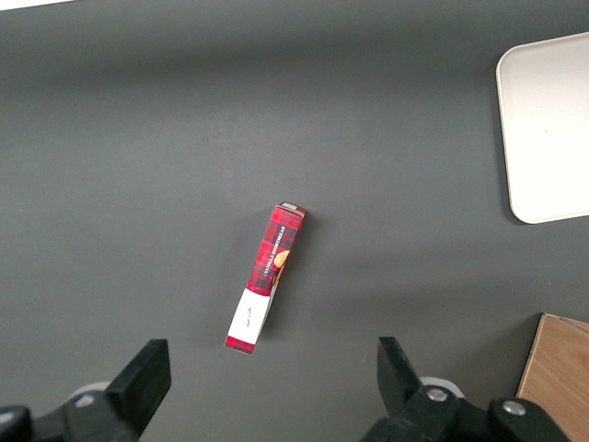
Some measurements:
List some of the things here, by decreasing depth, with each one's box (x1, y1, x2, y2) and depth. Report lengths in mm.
white plastic tray: [497, 32, 589, 224]; 526 mm
red and white box: [225, 203, 306, 355]; 482 mm

